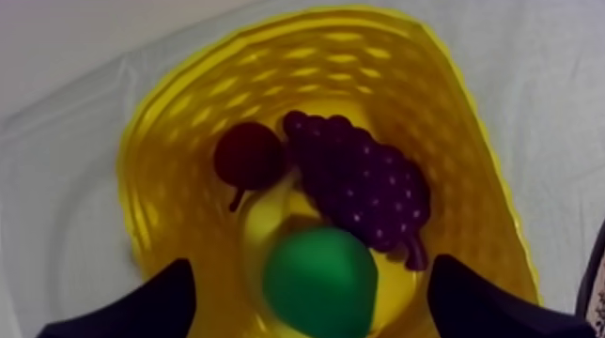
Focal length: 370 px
further back: the yellow basket at pixel x=458, y=114 or the small red fruit at pixel x=247, y=156 = The small red fruit
measured depth of point x=557, y=160 = 258 millimeters
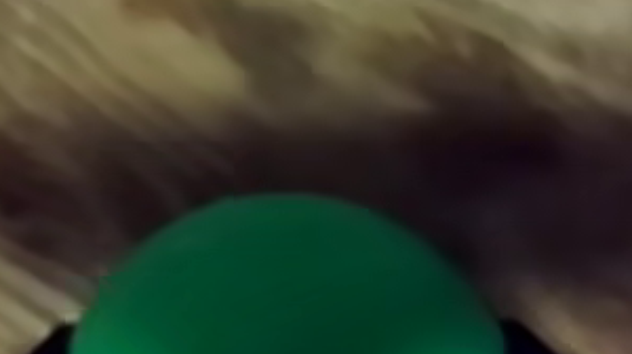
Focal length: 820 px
measured depth of point x=580, y=239 = 164 millimeters
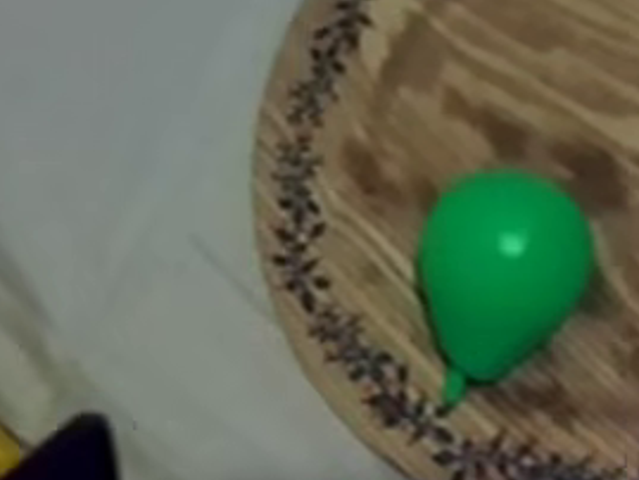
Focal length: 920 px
measured depth of point x=628, y=200 = 383 millimeters
